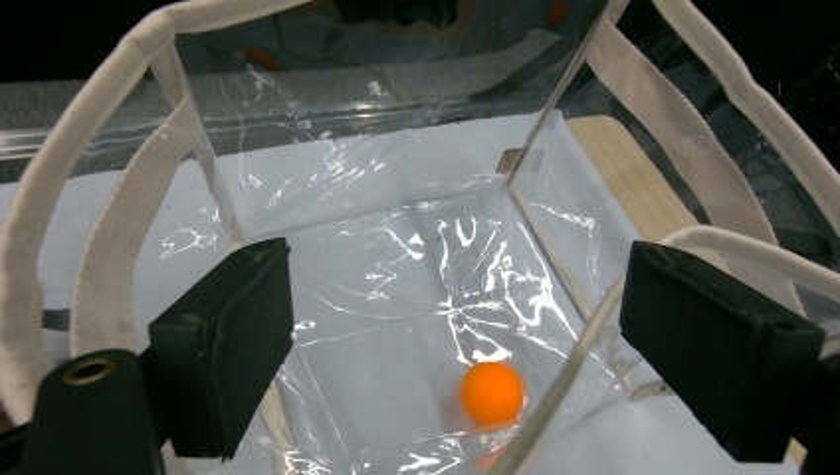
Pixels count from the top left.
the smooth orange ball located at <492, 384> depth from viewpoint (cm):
27
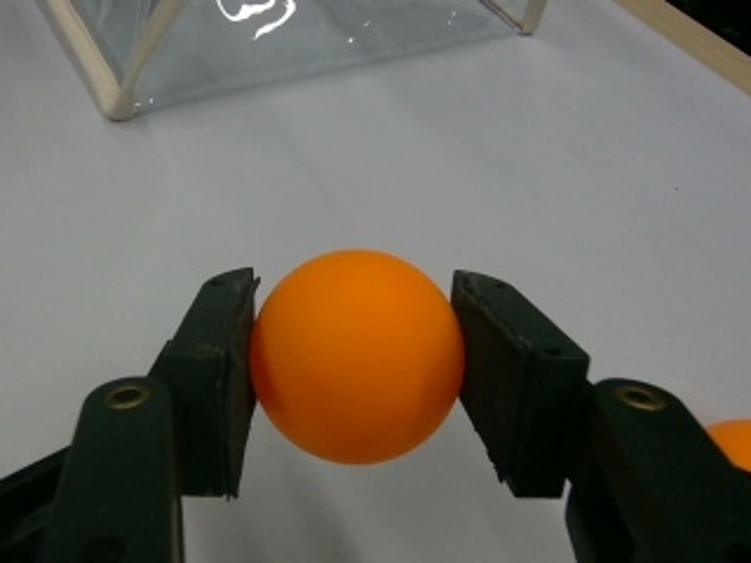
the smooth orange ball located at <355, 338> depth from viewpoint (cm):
8
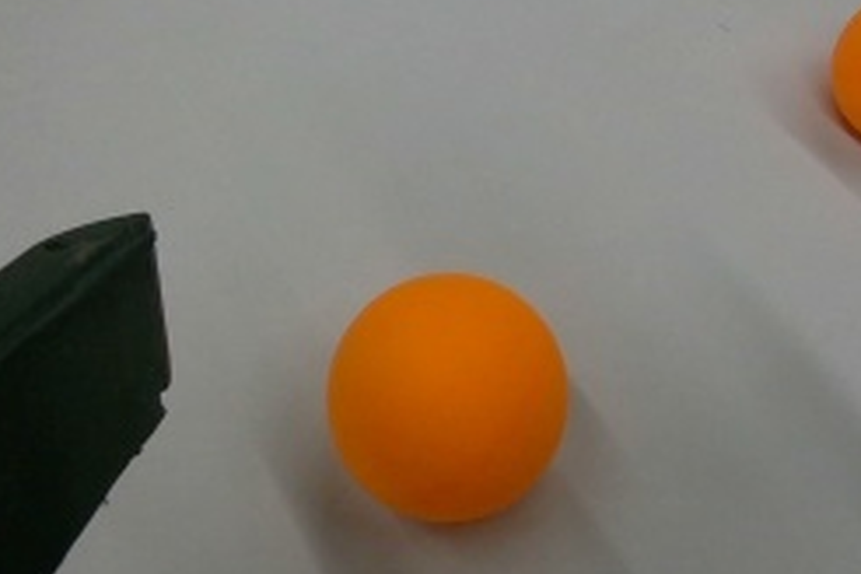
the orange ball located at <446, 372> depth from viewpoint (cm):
11
